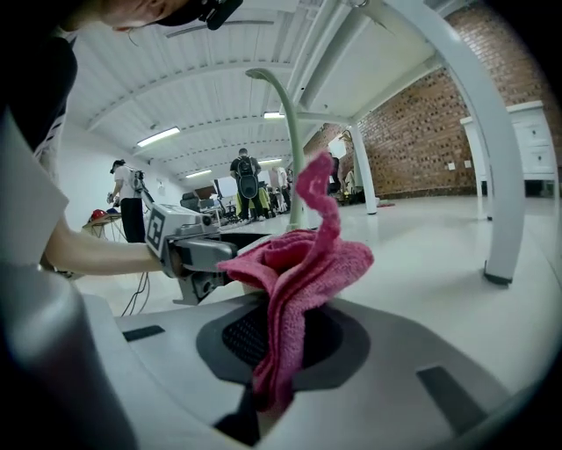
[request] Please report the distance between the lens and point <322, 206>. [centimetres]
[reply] 7.4 centimetres or so.
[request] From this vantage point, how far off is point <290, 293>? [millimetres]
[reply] 73 millimetres, roughly.
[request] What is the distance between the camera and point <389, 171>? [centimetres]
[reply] 190.9 centimetres.
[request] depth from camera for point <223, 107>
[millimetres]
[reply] About 2374 millimetres.
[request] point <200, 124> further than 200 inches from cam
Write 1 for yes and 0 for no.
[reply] 0
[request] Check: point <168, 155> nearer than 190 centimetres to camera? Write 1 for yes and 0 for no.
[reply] 0
